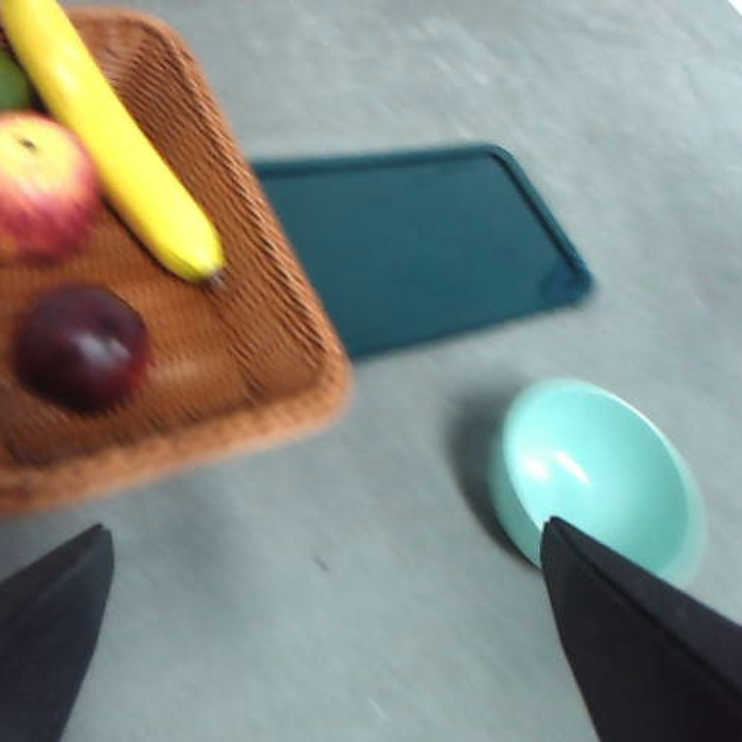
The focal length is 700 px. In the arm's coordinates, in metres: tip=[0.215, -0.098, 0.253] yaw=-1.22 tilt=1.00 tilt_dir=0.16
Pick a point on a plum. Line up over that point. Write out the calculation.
Plum: pixel (82, 348)
Spot straight below the gripper: (176, 739)
Gap right in the picture ≈ -0.069 m
Gap up in the picture ≈ 0.143 m
Picture right, in the arm's axes = (cos(yaw), sin(yaw)) = (cos(-1.22), sin(-1.22)) = (0.344, -0.939)
Picture up, in the arm's axes = (-sin(yaw), cos(yaw)) = (0.939, 0.344)
Move = gap right × picture right + gap up × picture up = -0.069 × (0.344, -0.939) + 0.143 × (0.939, 0.344) = (0.111, 0.114) m
Goal = tip + move = (0.215, -0.098) + (0.111, 0.114) = (0.326, 0.016) m
Length of the move = √(0.111² + 0.114²) = 0.159 m
Already lined up (within 0.02 m)? 0.159 ≥ 0.02, so no
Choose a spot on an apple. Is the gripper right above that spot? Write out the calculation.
Apple: pixel (22, 184)
Spot straight below the gripper: (176, 739)
Gap right in the picture ≈ -0.110 m
Gap up in the picture ≈ 0.218 m
Picture right, in the arm's axes = (cos(yaw), sin(yaw)) = (cos(-1.22), sin(-1.22)) = (0.344, -0.939)
Picture up, in the arm's axes = (-sin(yaw), cos(yaw)) = (0.939, 0.344)
Move = gap right × picture right + gap up × picture up = -0.110 × (0.344, -0.939) + 0.218 × (0.939, 0.344) = (0.167, 0.178) m
Goal = tip + move = (0.215, -0.098) + (0.167, 0.178) = (0.382, 0.080) m
Length of the move = √(0.167² + 0.178²) = 0.244 m
Lined up (within 0.02 m)? 0.244 ≥ 0.02, so no
